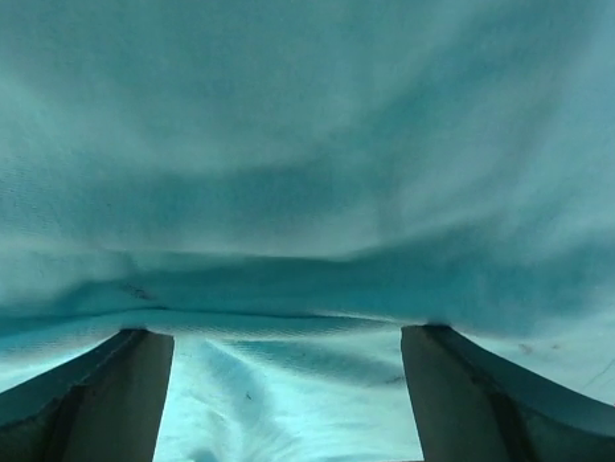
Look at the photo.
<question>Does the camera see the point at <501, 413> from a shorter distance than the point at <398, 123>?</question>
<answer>Yes</answer>
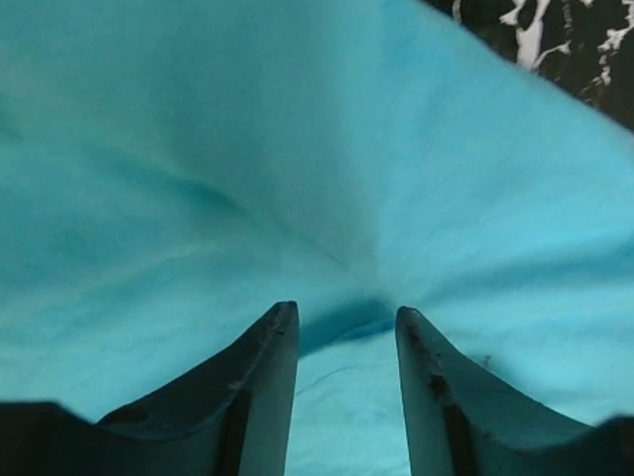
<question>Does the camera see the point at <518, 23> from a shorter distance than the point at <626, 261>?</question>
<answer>Yes</answer>
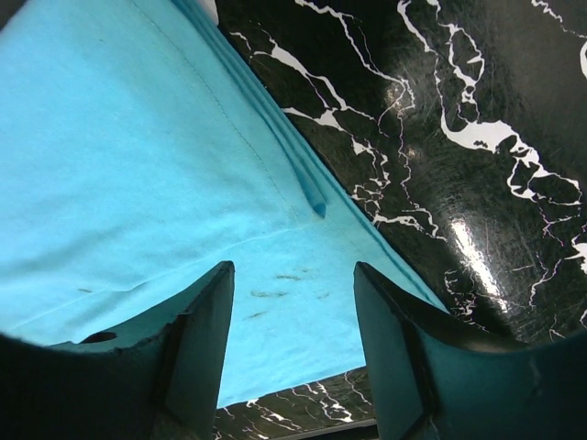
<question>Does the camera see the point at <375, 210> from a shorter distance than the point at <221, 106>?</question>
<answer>No</answer>
